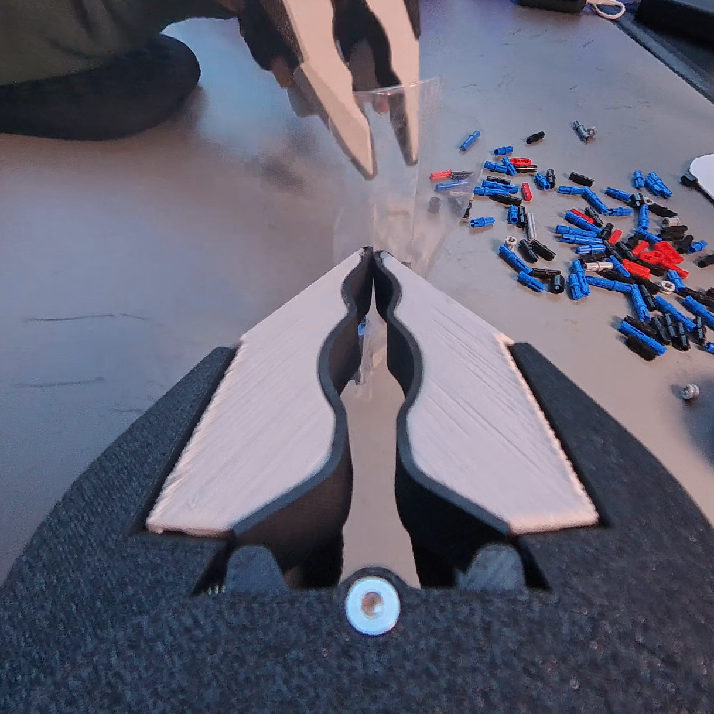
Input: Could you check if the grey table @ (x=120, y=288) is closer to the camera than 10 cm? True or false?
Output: false
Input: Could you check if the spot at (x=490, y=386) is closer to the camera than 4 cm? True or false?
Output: false
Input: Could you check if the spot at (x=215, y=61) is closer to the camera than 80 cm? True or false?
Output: true
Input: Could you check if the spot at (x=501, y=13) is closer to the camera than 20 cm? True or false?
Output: false
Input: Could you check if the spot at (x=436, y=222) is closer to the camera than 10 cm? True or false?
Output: false
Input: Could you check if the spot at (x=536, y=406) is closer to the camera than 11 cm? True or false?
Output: true
